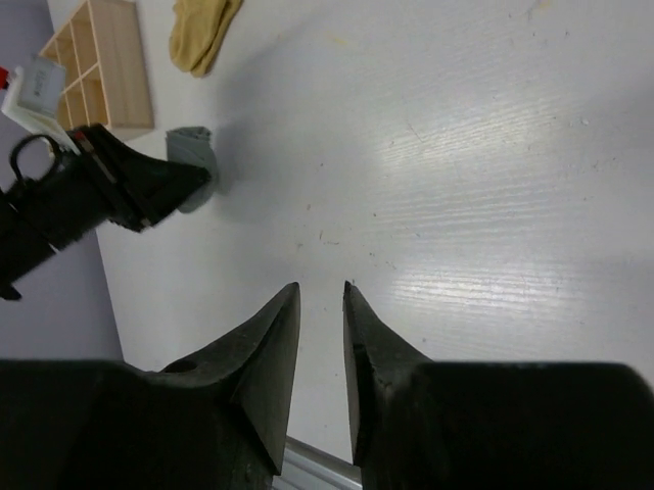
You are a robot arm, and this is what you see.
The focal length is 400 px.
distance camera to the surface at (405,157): 29 cm
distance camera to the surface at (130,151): 35 cm
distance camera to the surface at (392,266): 31 cm
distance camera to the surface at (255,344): 9 cm
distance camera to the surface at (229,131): 42 cm
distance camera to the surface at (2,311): 70 cm
